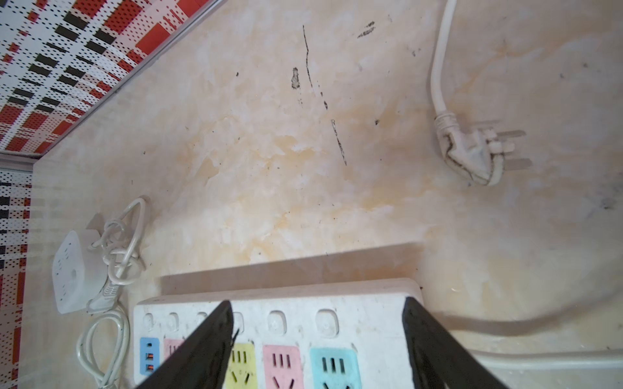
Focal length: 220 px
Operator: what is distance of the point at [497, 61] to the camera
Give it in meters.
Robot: 0.148m
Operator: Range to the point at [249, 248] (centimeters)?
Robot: 22.6cm
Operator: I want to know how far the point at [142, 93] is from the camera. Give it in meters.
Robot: 0.354m
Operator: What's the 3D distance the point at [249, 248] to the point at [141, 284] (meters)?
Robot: 0.198m
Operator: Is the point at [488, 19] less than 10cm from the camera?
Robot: No
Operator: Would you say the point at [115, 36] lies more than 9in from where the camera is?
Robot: Yes
